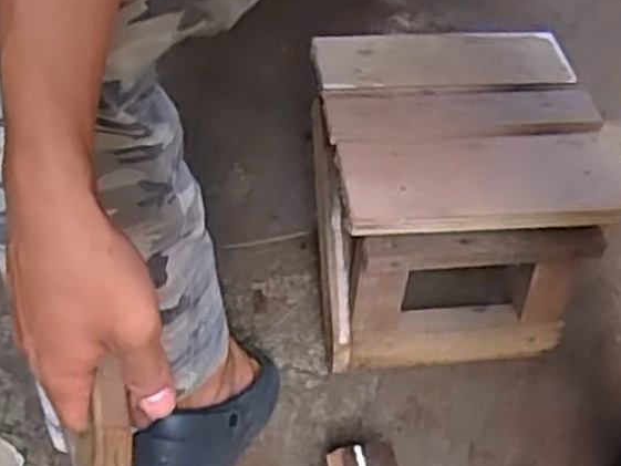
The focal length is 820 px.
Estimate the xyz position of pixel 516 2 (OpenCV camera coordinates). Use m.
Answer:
(0.396, -0.443, 1.590)

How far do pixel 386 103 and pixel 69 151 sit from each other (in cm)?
53.0

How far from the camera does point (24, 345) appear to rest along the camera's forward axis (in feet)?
1.290

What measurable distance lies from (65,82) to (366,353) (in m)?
0.584

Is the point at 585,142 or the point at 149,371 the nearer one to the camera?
the point at 149,371

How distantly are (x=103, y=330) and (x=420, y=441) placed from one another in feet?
1.814

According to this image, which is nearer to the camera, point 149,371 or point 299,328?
point 149,371

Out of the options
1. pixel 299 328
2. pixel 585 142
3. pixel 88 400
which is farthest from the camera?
pixel 299 328

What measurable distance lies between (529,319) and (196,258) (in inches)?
16.63

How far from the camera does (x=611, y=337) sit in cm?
98.5

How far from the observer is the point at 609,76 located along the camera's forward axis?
1.427 m

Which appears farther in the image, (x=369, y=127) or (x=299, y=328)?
(x=299, y=328)

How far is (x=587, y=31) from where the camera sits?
1.508 metres

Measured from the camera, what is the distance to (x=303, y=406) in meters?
0.884

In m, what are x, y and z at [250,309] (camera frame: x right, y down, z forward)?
(-0.072, 0.092, 0.996)

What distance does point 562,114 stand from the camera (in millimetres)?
855

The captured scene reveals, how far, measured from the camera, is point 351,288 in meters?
0.887

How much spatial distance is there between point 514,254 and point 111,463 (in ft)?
1.636

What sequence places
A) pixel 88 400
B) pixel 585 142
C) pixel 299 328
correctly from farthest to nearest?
pixel 299 328, pixel 585 142, pixel 88 400

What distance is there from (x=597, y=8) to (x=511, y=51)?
710mm

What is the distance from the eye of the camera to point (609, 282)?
3.373 ft

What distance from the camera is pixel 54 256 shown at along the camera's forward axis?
0.371m

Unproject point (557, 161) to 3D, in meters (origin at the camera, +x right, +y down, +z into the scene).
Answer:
(0.243, -0.071, 0.808)
